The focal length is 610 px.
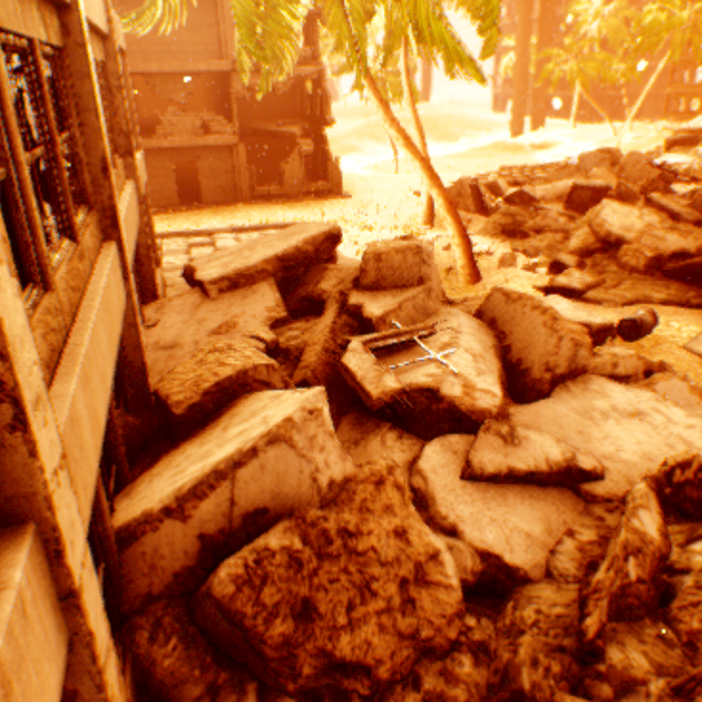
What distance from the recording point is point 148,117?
4437 cm

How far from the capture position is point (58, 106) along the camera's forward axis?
6167mm

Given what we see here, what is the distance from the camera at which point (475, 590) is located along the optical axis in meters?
5.79

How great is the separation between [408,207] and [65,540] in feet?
91.2

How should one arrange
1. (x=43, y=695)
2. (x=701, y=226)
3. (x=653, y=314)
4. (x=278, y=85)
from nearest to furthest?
(x=43, y=695)
(x=653, y=314)
(x=701, y=226)
(x=278, y=85)

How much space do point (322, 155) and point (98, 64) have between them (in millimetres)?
25040

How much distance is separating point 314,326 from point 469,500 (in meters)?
4.48

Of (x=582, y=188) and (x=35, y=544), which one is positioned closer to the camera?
(x=35, y=544)

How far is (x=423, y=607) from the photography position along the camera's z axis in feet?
16.1

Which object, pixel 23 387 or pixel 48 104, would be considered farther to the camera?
pixel 48 104

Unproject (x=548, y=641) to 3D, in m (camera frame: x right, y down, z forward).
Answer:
(1.61, 2.35, 4.92)

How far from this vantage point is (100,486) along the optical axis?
474 cm

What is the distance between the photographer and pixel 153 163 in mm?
28434

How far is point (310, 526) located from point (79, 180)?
428 cm

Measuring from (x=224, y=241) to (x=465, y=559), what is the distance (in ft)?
57.0

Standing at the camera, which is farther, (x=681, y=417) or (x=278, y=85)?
(x=278, y=85)

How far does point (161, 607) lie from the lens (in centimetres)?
514

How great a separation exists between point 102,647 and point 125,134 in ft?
32.8

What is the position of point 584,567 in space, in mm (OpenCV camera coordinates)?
(2248, 2068, 5805)

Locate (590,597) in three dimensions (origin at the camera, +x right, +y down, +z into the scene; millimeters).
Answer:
(1898, 1946, 4785)

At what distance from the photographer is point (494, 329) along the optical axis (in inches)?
370

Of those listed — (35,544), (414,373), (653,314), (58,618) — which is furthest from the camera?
(653,314)

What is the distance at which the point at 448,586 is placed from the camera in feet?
16.6
